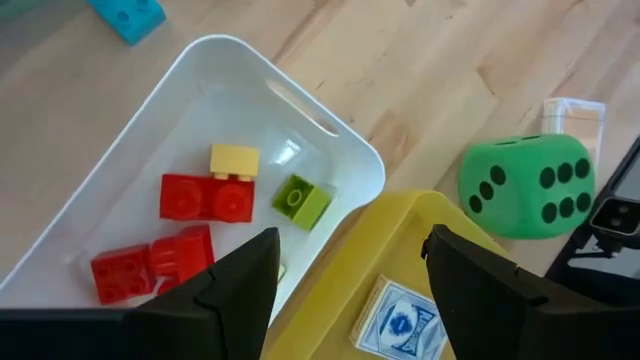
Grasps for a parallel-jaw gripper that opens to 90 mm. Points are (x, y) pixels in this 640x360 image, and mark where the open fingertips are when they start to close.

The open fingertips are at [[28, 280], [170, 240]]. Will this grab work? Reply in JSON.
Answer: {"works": false, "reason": "finger_hits_object"}

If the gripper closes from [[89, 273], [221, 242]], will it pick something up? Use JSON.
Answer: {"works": true}

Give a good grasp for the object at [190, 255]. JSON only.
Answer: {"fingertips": [[90, 282], [221, 243]]}

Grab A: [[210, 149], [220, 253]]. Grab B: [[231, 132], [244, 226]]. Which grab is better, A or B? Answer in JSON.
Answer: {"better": "B", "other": "finger_hits_object"}

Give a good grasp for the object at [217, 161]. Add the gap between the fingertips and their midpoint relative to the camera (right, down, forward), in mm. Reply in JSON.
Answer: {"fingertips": [[221, 127], [226, 232]], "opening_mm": 79, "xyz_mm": [-74, -2, 242]}

